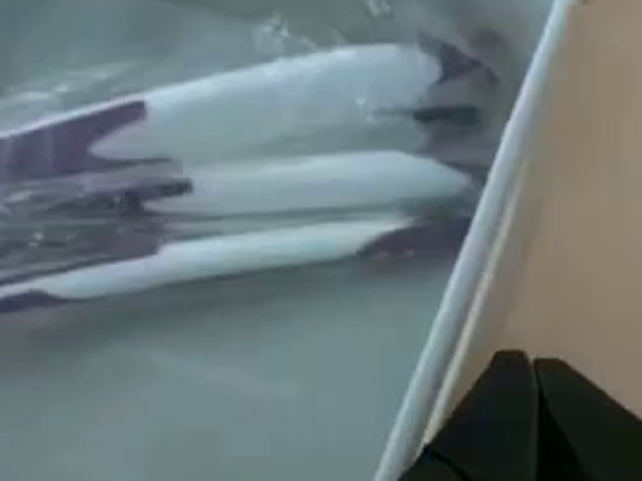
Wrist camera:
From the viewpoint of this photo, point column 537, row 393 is 8.9 cm away.
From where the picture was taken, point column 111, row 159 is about 15.2 cm away.
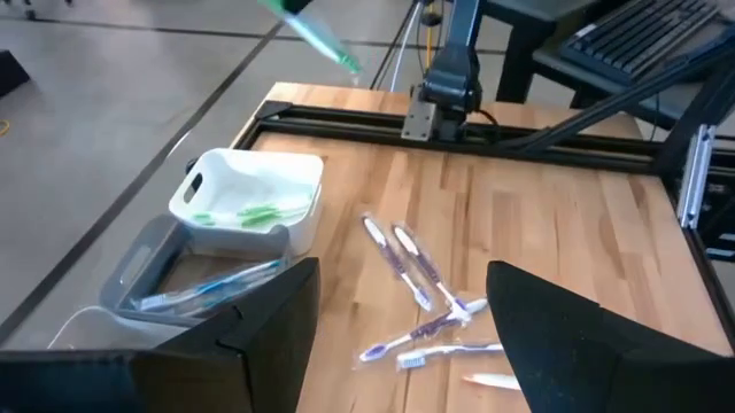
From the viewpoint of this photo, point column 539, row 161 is 64.8 cm away.
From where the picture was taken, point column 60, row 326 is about 137.1 cm away.
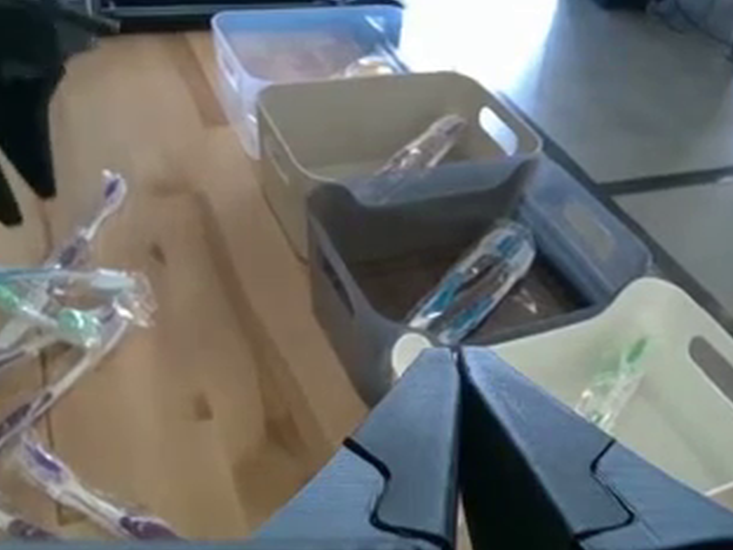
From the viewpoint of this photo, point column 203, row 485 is 41.3 cm away.
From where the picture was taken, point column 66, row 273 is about 50.7 cm away.
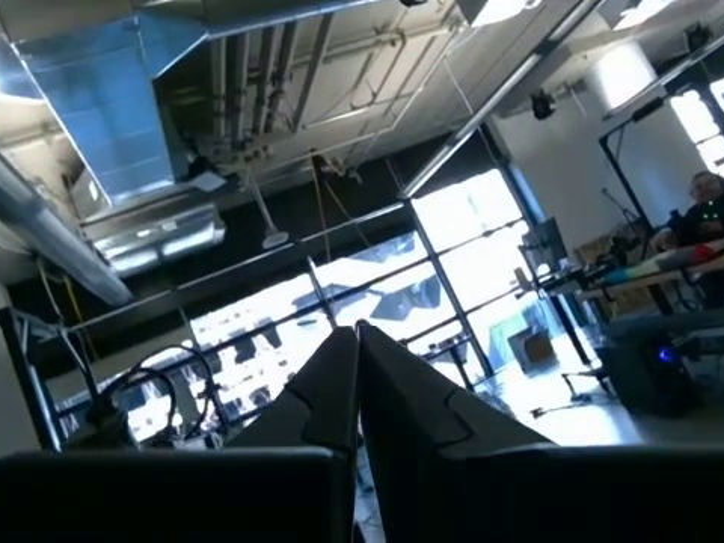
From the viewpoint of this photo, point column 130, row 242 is 412.4 cm away.
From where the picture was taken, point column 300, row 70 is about 332.5 cm away.
